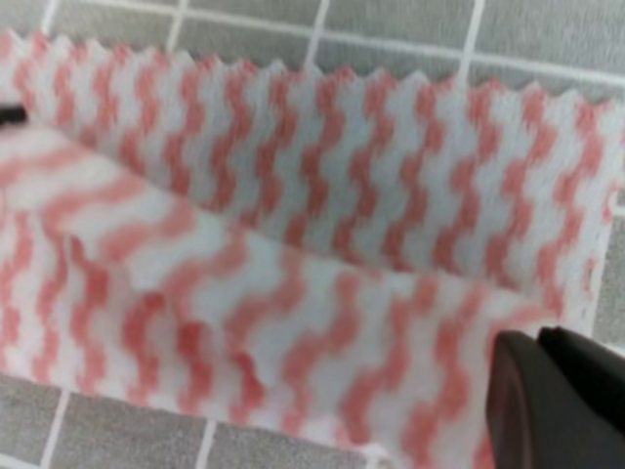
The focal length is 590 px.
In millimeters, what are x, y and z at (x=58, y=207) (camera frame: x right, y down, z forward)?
(-68, -12, 166)

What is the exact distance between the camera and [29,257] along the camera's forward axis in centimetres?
16.7

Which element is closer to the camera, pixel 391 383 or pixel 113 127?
pixel 391 383

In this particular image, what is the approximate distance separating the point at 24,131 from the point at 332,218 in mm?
99

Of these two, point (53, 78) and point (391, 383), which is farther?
point (53, 78)

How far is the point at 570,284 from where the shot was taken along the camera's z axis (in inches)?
6.00

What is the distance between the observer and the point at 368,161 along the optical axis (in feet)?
0.55

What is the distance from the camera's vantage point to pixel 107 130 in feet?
0.60

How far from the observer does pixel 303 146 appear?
0.17m

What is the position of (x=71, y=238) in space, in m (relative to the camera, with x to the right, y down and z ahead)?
(-0.062, -0.004, 0.162)

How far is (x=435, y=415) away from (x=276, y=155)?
83 millimetres

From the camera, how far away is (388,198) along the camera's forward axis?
164mm

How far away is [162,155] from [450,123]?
84mm

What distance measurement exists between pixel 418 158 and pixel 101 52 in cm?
10.3

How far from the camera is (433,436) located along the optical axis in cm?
14.1

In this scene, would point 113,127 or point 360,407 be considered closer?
point 360,407

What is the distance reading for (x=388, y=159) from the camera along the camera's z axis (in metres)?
0.17

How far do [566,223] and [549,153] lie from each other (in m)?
0.02

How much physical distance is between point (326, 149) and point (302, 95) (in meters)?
0.02

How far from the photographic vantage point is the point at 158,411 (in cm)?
17.1

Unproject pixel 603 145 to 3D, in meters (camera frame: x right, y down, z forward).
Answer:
(0.079, -0.028, 0.158)
